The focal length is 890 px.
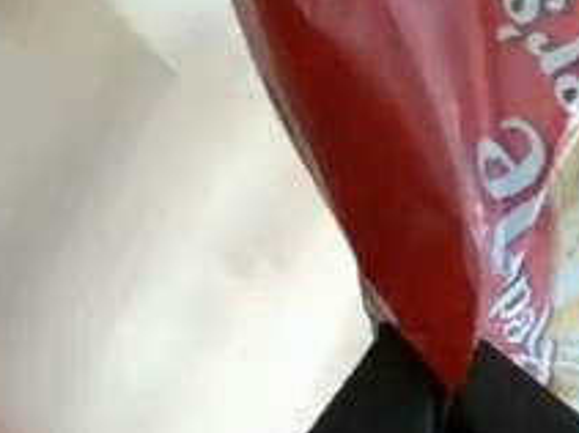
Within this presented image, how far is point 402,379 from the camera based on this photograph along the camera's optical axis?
0.086m

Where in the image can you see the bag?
(509, 9)

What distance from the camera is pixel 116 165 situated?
0.826 ft

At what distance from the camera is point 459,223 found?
0.088 m

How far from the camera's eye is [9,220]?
22.7cm

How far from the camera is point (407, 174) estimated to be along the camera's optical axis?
88mm

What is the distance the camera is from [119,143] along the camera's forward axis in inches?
9.88

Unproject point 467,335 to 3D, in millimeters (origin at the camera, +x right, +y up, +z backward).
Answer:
(18, -12, -90)

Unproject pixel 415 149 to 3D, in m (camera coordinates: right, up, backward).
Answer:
(0.013, 0.007, -0.087)

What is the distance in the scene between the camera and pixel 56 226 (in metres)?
0.239

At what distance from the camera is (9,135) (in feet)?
0.728
